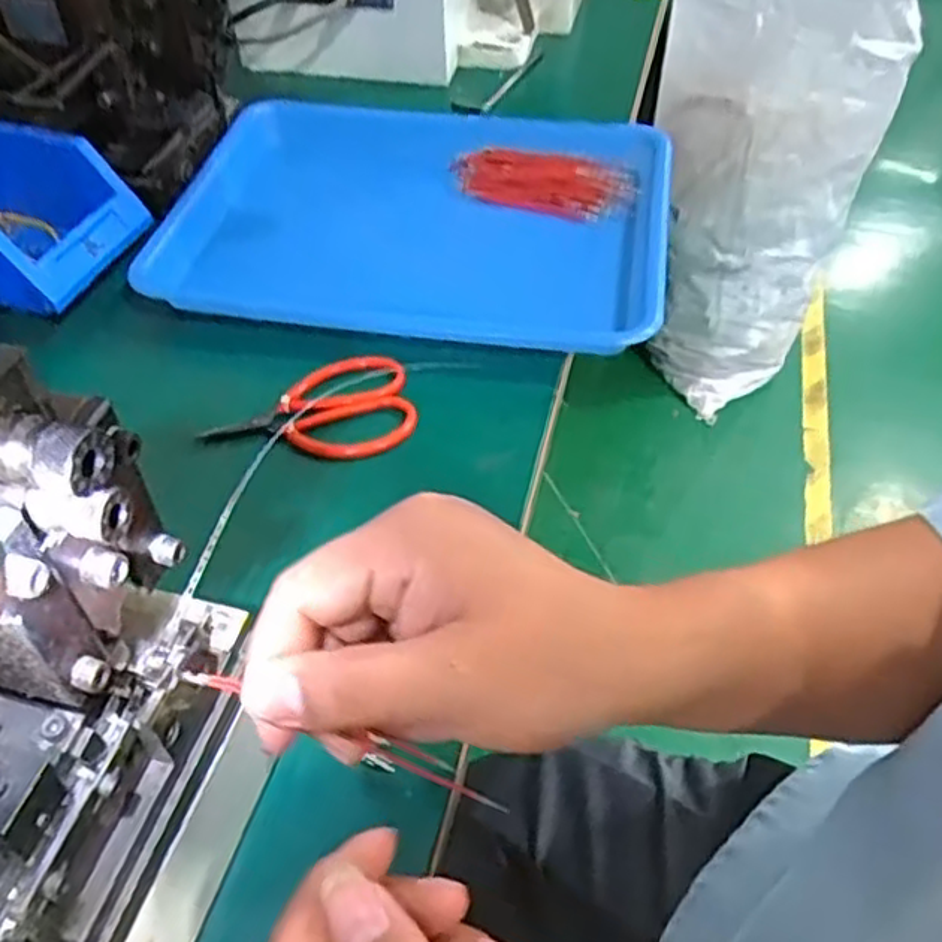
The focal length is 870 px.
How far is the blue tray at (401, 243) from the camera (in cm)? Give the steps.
Edges: (133, 260), (665, 296)
Real size parallel to the image plane ≈ 36.9 cm
Size in the image = sqrt((665 - 133)^2 + (296 - 260)^2) = 533 px
Depth = focal length * real size / size in the image = 870 * 36.9 / 533 = 60.2 cm
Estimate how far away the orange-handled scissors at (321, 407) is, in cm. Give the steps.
Edges: (196, 439), (406, 376)
Real size parallel to the image plane ≈ 12.0 cm
Size in the image = sqrt((406 - 196)^2 + (439 - 376)^2) = 219 px
Depth = focal length * real size / size in the image = 870 * 12.0 / 219 = 47.7 cm
